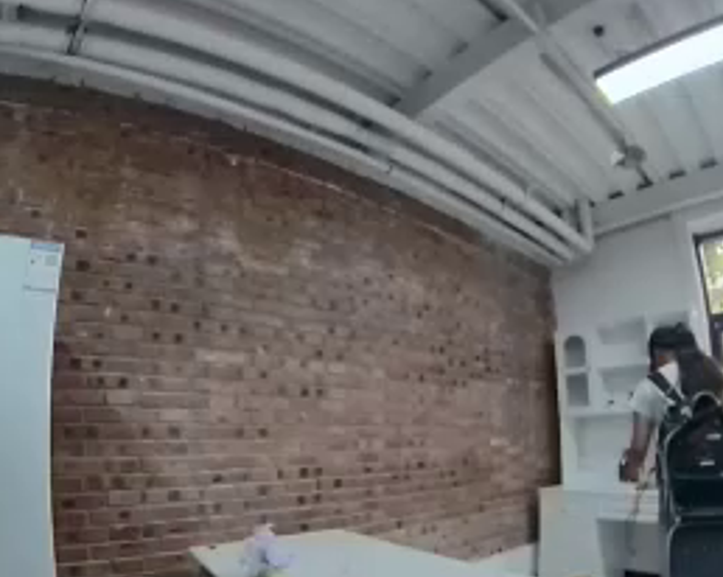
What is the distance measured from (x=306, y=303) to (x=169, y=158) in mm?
848

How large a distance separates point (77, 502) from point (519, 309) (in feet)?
9.495

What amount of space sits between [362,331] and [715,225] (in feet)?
9.129

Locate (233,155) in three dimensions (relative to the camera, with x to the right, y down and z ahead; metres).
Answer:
(-0.558, -0.613, 1.931)

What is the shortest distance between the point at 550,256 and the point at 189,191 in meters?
2.633

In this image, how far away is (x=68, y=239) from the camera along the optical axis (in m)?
1.385

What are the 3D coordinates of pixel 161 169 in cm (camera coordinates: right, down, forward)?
(-79.6, -51.6, 169.5)

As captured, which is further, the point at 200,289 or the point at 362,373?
the point at 362,373

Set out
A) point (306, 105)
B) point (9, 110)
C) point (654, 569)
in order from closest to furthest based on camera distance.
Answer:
point (9, 110) → point (306, 105) → point (654, 569)

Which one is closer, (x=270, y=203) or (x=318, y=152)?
(x=270, y=203)

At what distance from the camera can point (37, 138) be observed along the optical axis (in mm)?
1426

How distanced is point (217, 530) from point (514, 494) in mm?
1985

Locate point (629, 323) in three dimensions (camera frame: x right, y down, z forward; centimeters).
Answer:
(183.5, 14.5, 269.1)

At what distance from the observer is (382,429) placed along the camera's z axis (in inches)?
76.90

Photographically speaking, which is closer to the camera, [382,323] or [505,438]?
[382,323]

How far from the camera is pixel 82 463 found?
3.793ft

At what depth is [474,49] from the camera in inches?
78.21

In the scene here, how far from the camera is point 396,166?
2.346 m

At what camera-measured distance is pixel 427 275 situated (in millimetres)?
2474

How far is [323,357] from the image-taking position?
1878 mm

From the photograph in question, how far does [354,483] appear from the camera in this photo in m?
1.761

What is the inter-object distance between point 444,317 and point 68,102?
209.7 centimetres

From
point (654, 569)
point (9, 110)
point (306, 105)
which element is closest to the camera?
point (9, 110)
